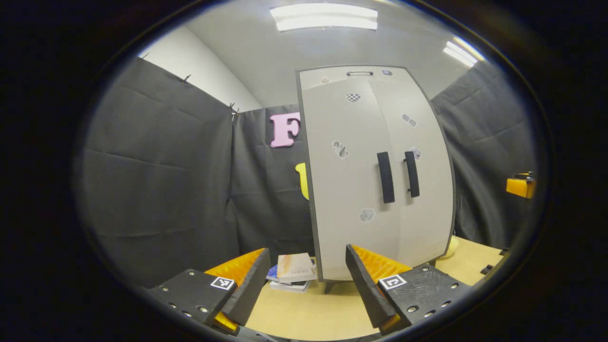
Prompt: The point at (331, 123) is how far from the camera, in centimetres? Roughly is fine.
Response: About 48 centimeters

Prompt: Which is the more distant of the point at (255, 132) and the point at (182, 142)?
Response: The point at (255, 132)

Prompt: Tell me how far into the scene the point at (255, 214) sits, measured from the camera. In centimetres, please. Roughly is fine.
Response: About 109 centimeters

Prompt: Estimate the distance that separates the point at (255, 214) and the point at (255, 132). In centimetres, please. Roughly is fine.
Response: About 81 centimeters

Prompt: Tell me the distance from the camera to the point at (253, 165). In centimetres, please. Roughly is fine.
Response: About 120 centimeters

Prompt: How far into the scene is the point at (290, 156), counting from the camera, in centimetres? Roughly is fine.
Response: About 125 centimeters

